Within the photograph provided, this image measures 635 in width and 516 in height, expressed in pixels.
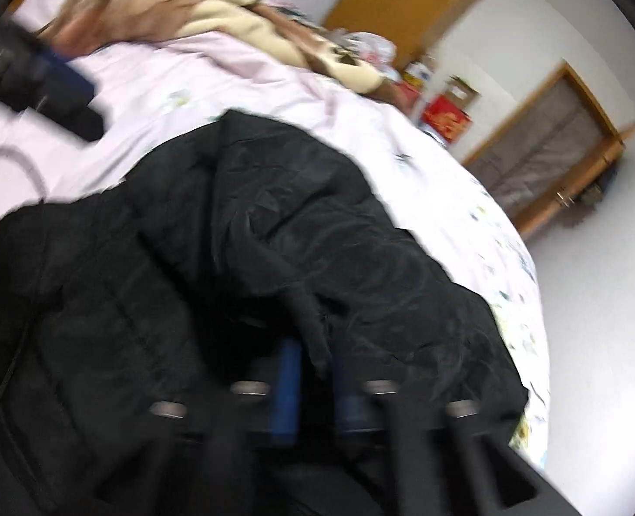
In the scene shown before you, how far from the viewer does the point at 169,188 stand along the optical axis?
19.5 cm

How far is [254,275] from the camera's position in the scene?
4.99 inches

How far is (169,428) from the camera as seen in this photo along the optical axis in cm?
5.5

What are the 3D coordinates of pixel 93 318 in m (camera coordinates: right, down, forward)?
(-0.143, 0.037, 0.123)

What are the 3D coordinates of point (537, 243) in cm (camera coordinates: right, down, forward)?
(200.4, -16.1, 182.7)

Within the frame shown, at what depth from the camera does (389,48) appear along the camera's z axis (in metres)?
1.335

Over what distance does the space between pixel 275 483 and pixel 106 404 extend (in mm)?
115

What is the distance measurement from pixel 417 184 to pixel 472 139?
2.168 metres

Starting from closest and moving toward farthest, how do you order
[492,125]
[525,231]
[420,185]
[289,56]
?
[420,185] → [289,56] → [525,231] → [492,125]

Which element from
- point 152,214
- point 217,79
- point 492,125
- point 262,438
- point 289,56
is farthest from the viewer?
point 492,125

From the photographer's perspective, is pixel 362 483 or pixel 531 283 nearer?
pixel 362 483

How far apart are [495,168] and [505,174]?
0.435 ft

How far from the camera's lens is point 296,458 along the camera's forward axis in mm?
140

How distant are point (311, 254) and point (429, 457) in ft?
0.445

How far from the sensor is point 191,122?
297 mm

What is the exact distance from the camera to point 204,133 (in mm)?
235

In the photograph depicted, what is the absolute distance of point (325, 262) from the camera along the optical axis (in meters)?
0.169

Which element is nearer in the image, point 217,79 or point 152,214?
point 152,214

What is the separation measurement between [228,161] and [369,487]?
26.5 centimetres

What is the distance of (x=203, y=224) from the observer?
0.559 feet

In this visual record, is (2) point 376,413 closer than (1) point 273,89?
Yes

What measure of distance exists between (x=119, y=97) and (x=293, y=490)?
1.754ft

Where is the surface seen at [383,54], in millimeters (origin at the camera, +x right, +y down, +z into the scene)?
(442, -1366, 1371)
